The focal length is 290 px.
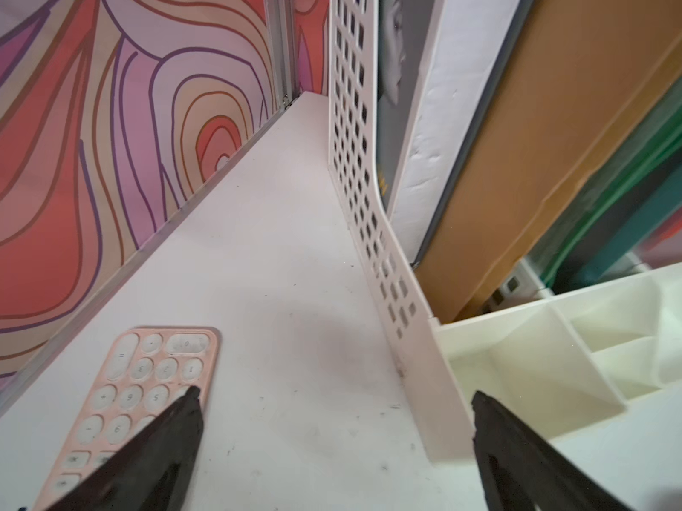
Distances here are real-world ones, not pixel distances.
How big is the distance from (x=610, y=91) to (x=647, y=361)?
204 millimetres

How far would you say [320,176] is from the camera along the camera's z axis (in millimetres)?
379

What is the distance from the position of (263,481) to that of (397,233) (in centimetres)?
19.4

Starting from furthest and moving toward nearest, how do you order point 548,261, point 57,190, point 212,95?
point 212,95 → point 57,190 → point 548,261

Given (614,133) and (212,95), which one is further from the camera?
(212,95)

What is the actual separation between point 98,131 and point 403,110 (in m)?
0.280

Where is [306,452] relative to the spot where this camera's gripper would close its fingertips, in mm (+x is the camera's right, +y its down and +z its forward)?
(-23, 84, 112)

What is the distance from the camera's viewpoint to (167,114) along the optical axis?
1.075ft

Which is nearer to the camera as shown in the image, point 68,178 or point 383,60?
point 383,60

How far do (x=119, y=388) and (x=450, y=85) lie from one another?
0.298m

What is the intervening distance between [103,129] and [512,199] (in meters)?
0.345

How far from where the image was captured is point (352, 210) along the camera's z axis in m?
0.305

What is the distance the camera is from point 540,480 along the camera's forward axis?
6.7cm

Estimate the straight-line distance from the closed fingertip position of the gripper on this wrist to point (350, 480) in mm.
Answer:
143

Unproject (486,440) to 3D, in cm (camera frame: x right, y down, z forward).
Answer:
(4.3, 5.2, 8.7)

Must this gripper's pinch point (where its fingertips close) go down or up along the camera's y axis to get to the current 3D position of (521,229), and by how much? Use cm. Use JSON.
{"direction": "up", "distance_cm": 6.2}

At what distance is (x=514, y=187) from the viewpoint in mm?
152

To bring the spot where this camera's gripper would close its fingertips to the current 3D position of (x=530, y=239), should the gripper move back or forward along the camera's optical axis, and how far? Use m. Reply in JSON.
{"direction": "forward", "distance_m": 0.056}

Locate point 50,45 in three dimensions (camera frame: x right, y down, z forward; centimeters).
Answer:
(-22.3, -15.1, 21.0)

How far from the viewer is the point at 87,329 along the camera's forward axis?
0.249 meters

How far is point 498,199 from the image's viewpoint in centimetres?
16.4

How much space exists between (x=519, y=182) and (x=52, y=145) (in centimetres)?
34.3

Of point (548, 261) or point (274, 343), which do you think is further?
point (274, 343)

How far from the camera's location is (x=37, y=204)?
8.98 inches

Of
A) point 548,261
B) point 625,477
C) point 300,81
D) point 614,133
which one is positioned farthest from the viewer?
point 300,81

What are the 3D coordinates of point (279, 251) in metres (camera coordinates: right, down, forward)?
(-0.066, -0.004, 0.306)

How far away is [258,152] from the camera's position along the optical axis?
40.1 centimetres
